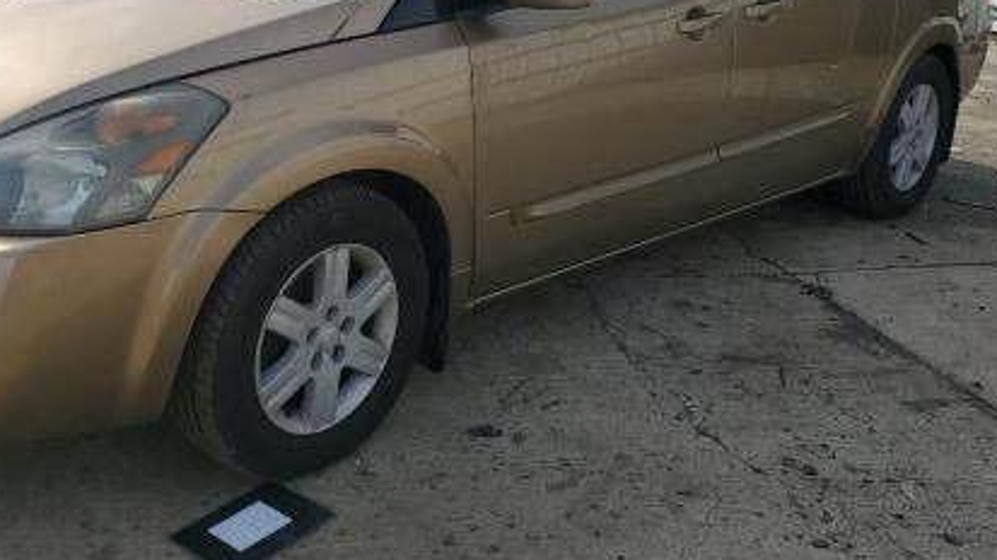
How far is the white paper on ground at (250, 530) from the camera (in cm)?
304.3
